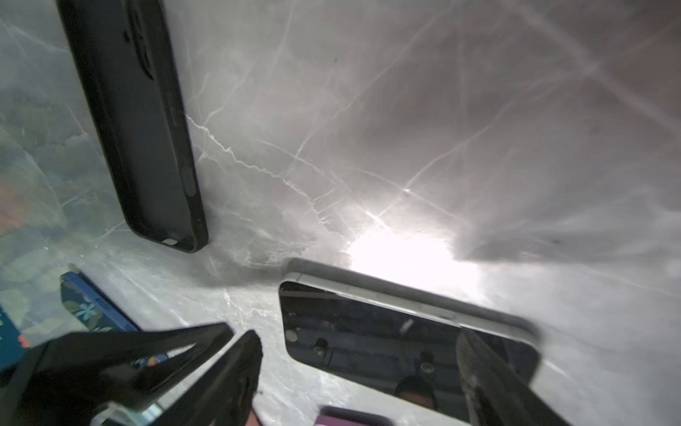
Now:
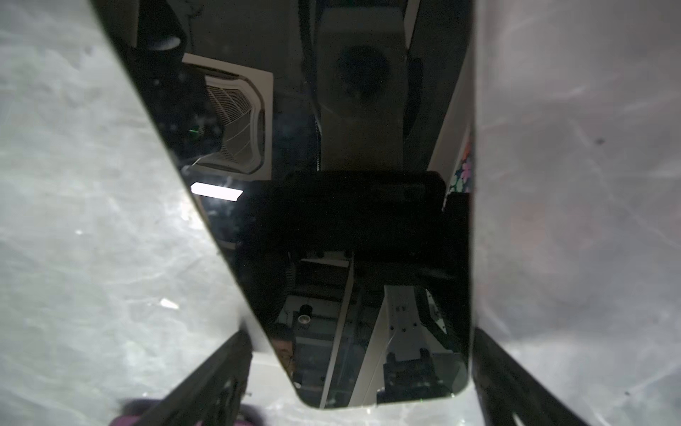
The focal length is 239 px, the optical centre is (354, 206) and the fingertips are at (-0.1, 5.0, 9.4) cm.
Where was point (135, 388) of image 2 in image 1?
[325, 398]
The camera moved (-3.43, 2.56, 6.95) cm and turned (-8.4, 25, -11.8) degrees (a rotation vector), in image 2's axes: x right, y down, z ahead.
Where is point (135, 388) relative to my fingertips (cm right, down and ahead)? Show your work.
Match in image 1: (325, 398)
Lens distortion: small
With the camera's turn undone = (325, 398) rotated by (8.4, -25, 11.8) degrees = (174, 355)
Disparity in x = 174 - 135 = 39 px
Pixels from centre = 174 - 354 = -180 px
Depth = (focal length × move right - pixels from centre × move ahead) / disparity = (239 × (-3.43) - (-180) × 6.95) / 39 = (-819.77 - (-1251)) / 39 = 431.23 / 39 = 11.1 cm
Right of the camera ≈ -10.3 cm
Down from the camera ≈ 8.0 cm
Offset = (right, down, depth) - fingertips = (-10.3, 8.0, 11.1) - (-0.1, 5.0, 9.4) = (-10.2, 3.0, 1.7) cm
Between the fingers? no
